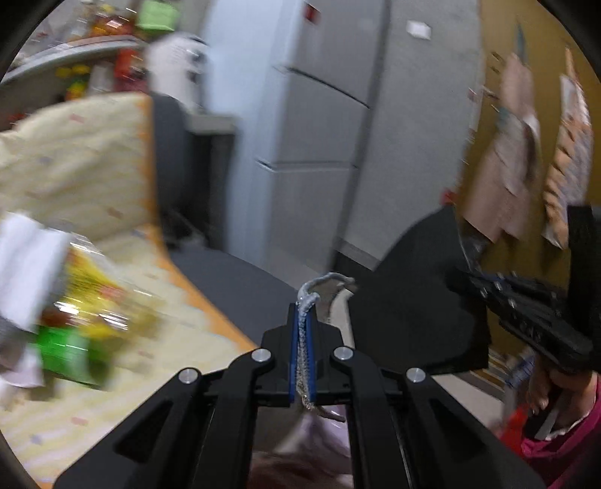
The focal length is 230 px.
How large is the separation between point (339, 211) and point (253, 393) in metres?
0.95

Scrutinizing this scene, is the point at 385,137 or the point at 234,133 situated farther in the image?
the point at 385,137

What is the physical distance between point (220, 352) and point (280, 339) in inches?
8.33

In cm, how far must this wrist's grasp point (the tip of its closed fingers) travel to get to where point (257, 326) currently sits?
19.8

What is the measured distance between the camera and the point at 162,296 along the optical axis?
1.073 feet

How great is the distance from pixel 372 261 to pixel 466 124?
2.593ft

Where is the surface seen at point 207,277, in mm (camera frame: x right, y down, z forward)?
(-162, 40, 383)

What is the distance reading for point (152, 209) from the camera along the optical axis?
392mm

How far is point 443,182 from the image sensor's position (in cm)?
78.5

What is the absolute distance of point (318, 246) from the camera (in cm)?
95.9

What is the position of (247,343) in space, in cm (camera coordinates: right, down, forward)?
(-6.8, 11.5, 28.0)

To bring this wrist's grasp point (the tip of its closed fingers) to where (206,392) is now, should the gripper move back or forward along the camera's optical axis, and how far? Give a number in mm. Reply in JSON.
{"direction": "back", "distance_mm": 67}

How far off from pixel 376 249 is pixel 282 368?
3.544 feet

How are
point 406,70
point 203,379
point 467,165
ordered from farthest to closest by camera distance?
point 406,70 → point 467,165 → point 203,379

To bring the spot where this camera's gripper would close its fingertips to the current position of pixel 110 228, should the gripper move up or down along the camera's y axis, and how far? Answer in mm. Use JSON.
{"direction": "up", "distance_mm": 82}

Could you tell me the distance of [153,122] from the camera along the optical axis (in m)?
0.34

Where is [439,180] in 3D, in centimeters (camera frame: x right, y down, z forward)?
(57.3, -30.4, 79.4)

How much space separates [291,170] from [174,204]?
32.7 centimetres

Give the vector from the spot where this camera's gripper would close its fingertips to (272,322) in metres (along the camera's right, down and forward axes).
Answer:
(-0.039, 0.063, 0.189)

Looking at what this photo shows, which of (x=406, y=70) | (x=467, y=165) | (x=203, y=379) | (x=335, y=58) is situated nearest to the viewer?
(x=203, y=379)

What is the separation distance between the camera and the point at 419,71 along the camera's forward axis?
2.131 feet

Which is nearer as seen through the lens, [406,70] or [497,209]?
[497,209]

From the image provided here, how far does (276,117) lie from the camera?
0.50m

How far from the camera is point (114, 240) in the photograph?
1.104 feet

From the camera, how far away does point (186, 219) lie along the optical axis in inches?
30.48

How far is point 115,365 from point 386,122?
3.735 ft

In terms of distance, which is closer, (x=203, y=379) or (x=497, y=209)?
(x=203, y=379)
